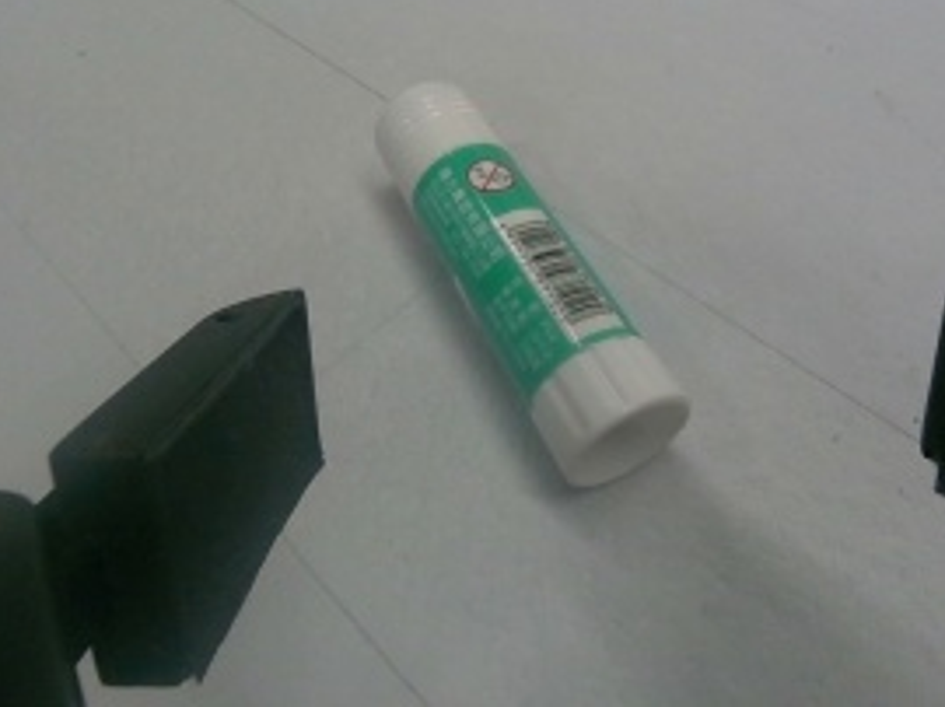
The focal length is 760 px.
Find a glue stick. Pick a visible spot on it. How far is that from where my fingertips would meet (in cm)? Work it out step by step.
Where the fingertips would meet: at (611, 330), depth ~ 11.2 cm
Glue stick: at (530, 278), depth ~ 14.1 cm
Ahead = object depth - fingertip depth = 14.1 - 11.2 = 2.9 cm
Right of the fingertips ~ -1.3 cm
Down from the fingertips ~ -0.8 cm
Total distance = sqrt(ahead**2 + right**2 + down**2) = sqrt(2.9**2 + (-1.3)**2 + (-0.8)**2) = 3.3 cm
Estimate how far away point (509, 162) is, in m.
0.16
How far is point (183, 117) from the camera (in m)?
0.21
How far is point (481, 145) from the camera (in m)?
0.16
